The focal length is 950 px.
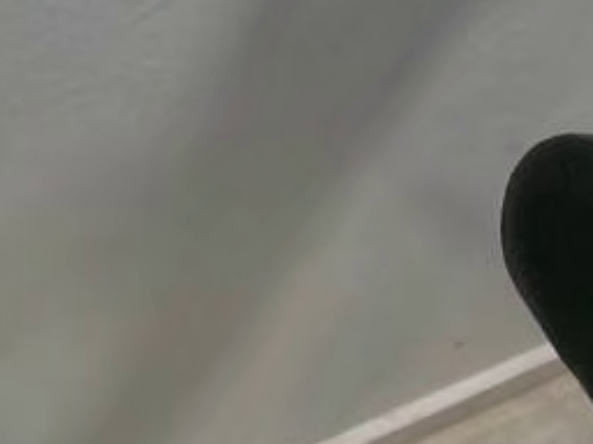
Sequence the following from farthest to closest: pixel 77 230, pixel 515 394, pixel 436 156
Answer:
pixel 515 394 > pixel 436 156 > pixel 77 230

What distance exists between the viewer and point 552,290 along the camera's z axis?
0.102 metres

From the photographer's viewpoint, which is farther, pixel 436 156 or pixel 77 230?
pixel 436 156

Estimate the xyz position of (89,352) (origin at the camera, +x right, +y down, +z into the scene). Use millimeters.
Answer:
(-83, 52, 376)

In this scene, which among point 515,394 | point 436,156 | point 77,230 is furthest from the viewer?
point 515,394

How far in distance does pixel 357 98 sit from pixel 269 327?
177 millimetres

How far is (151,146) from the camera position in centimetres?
27.2

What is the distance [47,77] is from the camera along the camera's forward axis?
22.8 centimetres

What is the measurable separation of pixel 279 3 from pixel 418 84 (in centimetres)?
8.5

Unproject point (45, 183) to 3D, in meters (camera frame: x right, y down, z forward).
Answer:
(-0.072, -0.010, 0.262)

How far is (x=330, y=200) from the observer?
36.1cm

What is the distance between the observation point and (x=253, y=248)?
36.6 cm

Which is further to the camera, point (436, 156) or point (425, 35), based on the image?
point (436, 156)

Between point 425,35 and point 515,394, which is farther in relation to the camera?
point 515,394

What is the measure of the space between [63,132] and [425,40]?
0.119 meters

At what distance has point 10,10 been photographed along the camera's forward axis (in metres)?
0.204

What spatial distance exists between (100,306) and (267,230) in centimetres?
6.8

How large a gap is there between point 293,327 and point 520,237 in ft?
1.205

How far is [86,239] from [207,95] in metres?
0.067

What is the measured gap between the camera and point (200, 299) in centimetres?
38.4

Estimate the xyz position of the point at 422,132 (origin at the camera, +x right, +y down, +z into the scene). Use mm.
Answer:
(45, -33, 350)

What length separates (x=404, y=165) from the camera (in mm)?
366

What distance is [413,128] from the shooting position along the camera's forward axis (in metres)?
0.343
